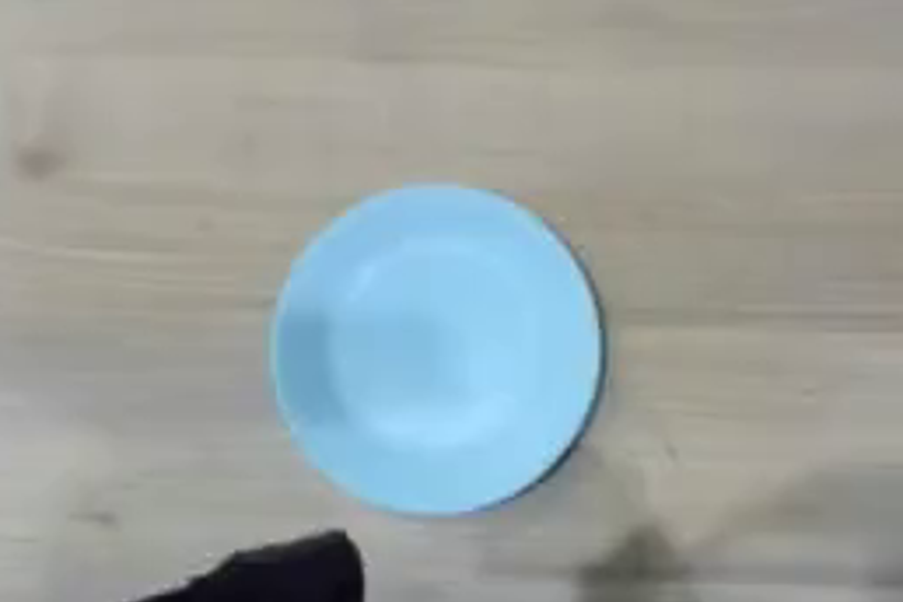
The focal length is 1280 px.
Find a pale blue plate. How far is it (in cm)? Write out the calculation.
Location: (435, 341)
Edge pixels: (274, 350), (600, 350)
Span in pixels = 600 - 274 = 326 px
Actual span: about 11.5 cm
Distance from the camera = focal length * actual span / span in pixels = 1280 * 11.5 / 326 = 45.2 cm
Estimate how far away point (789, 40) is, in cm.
45.1
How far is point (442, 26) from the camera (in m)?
0.457
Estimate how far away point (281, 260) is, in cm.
45.6
